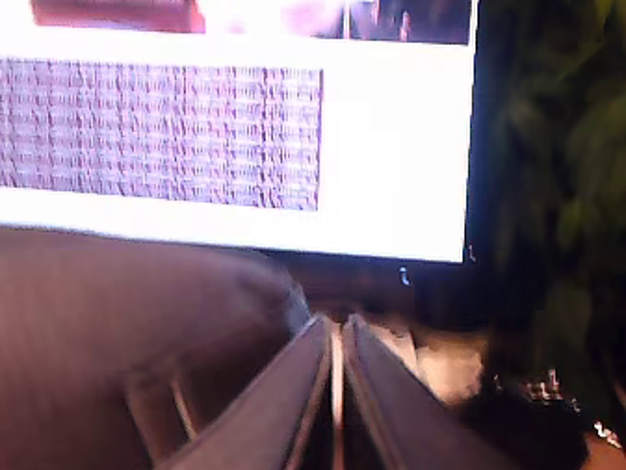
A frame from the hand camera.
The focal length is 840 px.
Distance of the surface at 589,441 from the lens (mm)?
623mm

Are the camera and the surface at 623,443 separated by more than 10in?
yes

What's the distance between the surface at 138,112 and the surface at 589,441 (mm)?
405mm

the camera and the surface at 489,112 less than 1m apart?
yes

